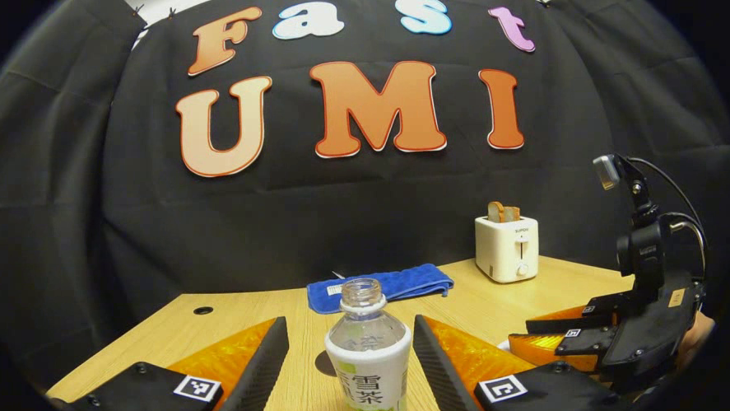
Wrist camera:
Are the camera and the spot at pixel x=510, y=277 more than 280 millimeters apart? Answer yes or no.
Yes.

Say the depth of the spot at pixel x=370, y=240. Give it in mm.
706 millimeters from the camera.

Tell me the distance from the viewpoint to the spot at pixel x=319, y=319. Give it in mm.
The camera is 492 millimeters from the spot at pixel x=319, y=319.

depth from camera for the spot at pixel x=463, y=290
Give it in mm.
Its depth is about 545 millimeters.

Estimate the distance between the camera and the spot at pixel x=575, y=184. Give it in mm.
Roughly 727 millimeters from the viewpoint.

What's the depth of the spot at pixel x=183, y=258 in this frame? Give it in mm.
The spot at pixel x=183, y=258 sits about 614 millimeters away.

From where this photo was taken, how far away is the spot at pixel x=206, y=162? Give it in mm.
607 millimeters from the camera.

